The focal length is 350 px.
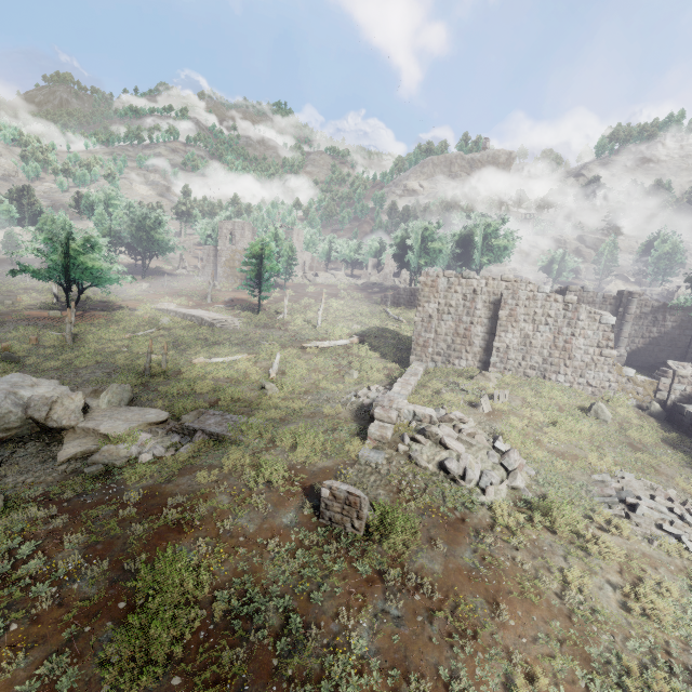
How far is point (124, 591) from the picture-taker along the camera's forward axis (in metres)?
7.51

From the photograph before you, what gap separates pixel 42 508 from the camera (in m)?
9.49

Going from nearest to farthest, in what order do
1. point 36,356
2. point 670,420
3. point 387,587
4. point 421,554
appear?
point 387,587
point 421,554
point 670,420
point 36,356

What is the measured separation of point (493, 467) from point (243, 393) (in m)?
13.2

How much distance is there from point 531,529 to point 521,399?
349 inches

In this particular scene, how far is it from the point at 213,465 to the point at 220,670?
20.3ft

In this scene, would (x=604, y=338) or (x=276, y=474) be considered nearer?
(x=276, y=474)

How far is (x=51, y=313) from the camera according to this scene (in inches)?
1516

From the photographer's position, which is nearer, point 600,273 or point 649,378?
point 649,378

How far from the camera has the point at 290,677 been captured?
6.50 m

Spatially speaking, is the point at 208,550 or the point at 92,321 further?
the point at 92,321

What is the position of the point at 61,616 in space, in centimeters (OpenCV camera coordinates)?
(-572, 543, 694)

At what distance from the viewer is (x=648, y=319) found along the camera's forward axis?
26797mm

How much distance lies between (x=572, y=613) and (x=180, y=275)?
79.8m

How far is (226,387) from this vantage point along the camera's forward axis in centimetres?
1975

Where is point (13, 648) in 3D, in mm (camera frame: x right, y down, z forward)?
(-6096, 5541, 6344)

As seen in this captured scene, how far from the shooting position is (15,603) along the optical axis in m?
6.96

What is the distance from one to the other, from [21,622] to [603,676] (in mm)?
11537

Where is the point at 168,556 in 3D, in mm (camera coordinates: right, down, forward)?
(-4169, 4929, 8109)

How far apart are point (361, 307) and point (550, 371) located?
89.3 feet

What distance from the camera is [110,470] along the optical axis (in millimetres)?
11883

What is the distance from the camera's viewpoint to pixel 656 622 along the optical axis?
824cm

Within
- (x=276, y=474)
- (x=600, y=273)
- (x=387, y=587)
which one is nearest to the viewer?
(x=387, y=587)
